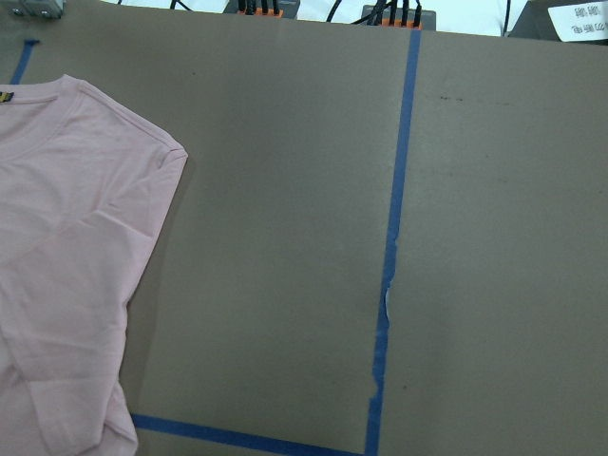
Give me the depth of point (387, 215). In centimeters, please. Round it. Number only.
=> 39
What's the distance from my viewpoint to point (416, 35) (centimeters)? Round it. Number only.
=> 45
Next: point (81, 181) or point (173, 404), which is closer to the camera?
=> point (173, 404)
What's the distance from my viewpoint to point (146, 248) (centimeters)? Round it. Number only.
=> 39
Measure the straight-line distance from point (81, 181) to point (416, 35). In centimeters, please. Round it. Number only.
=> 36
Point (146, 248) is how far from point (387, 215) (centimeters)? Round it. Number only.
=> 21
Need depth of point (347, 183) from the camera. In centimeters, please. Round it. Number only.
=> 40
What is the distance between the camera and point (527, 125) (centimeters)? Round it. Number only.
=> 41
